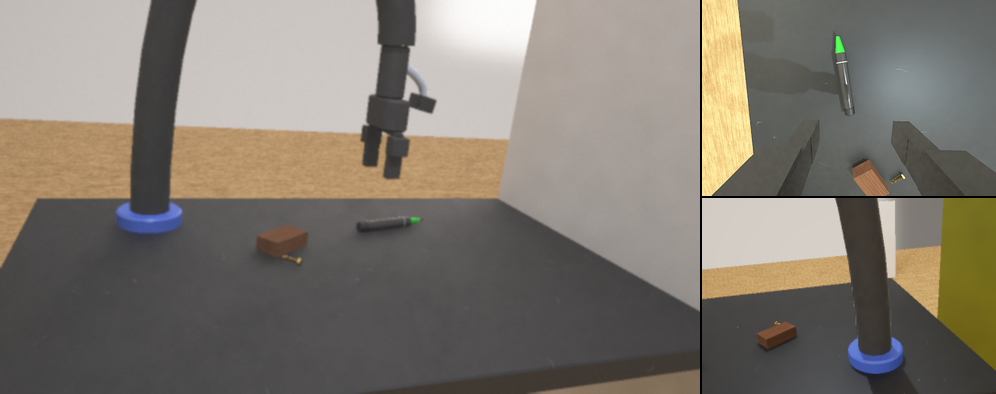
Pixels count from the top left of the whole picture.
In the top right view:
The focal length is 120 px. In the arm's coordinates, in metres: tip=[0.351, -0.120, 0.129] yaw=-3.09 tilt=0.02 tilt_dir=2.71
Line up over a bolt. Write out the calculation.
Bolt: at (898, 178)
Going straight down, the gripper lands at: (850, 100)
Gap right in the picture: about 0.099 m
Gap up in the picture: about -0.158 m
Picture right, in the arm's axes = (cos(yaw), sin(yaw)) = (cos(-3.09), sin(-3.09)) = (-0.999, -0.052)
Picture up, in the arm's axes = (-sin(yaw), cos(yaw)) = (0.052, -0.999)
Move = gap right * picture right + gap up * picture up = 0.099 * (-0.999, -0.052) + (-0.158) * (0.052, -0.999) = (-0.107, 0.153) m
Target = tip + move = (0.351, -0.120) + (-0.107, 0.153) = (0.244, 0.033) m
Distance to move = sqrt((-0.107)^2 + 0.153^2) = 0.187 m
Lined up to begin with (within 0.02 m)? 0.187 >= 0.02, so no
